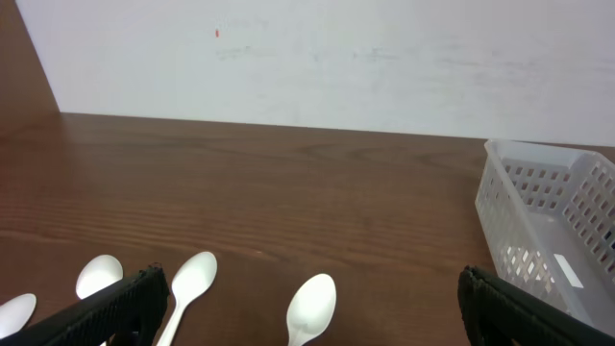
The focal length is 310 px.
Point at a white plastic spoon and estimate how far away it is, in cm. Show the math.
Position in the image: (312, 303)
Edge pixels: (291, 304), (332, 317)
Apparent span = sqrt((332 - 291)**2 + (317 - 304)**2) = 43 px
True span ~ 3.7 cm
Depth = focal length * true span / apparent span = 310 * 3.7 / 43 = 26.7 cm
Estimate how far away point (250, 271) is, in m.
0.310
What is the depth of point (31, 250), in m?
0.320
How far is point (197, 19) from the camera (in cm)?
52.1
